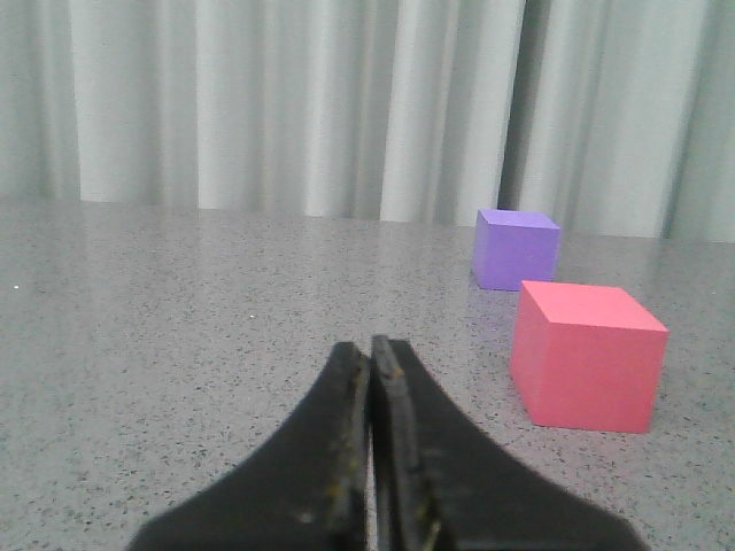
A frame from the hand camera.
**From this photo, how wide is the pinkish-red block?
(1) 8 centimeters
(2) 4 centimeters
(3) 16 centimeters
(4) 31 centimeters**
1

**Would a 8.8 centimeters slot accommodate the purple cube widthwise?
(1) No
(2) Yes**
2

**Please give distance of the purple cube located at (517,243) from the pinkish-red block located at (588,344).
(1) 20 centimeters
(2) 9 centimeters
(3) 14 centimeters**
1

